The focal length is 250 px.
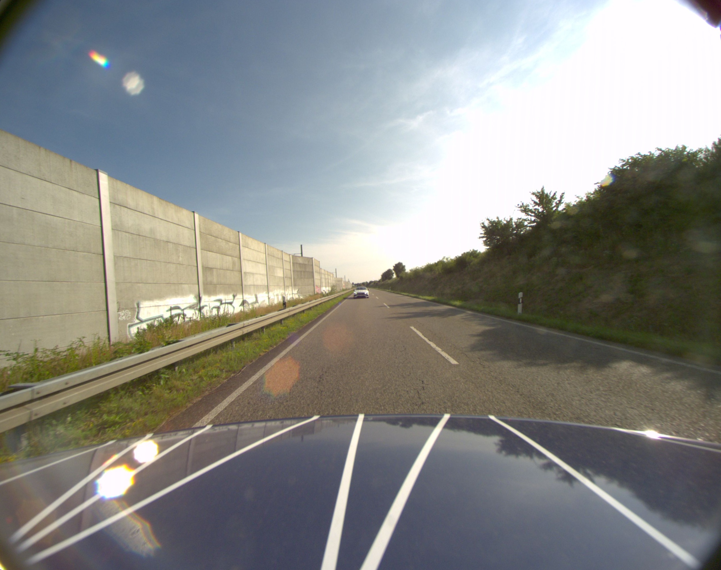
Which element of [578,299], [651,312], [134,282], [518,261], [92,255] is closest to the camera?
[651,312]

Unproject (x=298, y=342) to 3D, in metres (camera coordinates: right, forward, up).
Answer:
(-1.95, 7.74, -1.66)

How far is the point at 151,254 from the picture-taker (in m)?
11.1

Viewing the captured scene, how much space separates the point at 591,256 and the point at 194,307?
69.8 ft

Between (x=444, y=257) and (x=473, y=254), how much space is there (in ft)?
14.4

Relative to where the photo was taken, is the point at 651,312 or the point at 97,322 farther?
the point at 97,322

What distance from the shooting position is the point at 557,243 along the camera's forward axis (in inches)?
665

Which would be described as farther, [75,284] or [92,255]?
[92,255]

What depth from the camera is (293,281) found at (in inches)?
1265

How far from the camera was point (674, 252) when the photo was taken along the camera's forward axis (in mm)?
9436

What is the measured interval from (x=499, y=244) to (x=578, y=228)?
9505mm

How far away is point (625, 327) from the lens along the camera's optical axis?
8.30 metres

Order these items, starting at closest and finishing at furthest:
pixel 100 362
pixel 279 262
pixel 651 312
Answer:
1. pixel 100 362
2. pixel 651 312
3. pixel 279 262

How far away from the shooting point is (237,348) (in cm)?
702

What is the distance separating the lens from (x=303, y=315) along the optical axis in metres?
14.3

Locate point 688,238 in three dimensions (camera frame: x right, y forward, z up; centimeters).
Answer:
(1288, 999, 194)

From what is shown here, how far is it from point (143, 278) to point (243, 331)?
306 inches

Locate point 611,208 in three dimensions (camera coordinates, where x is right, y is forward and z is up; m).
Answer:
(13.19, 13.38, 4.16)

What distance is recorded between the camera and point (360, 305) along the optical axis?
21.0 meters

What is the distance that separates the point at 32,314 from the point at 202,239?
8361 millimetres

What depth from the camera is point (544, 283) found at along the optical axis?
14.6 m

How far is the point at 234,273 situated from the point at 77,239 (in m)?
9.72

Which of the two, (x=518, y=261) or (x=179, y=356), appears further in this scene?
(x=518, y=261)
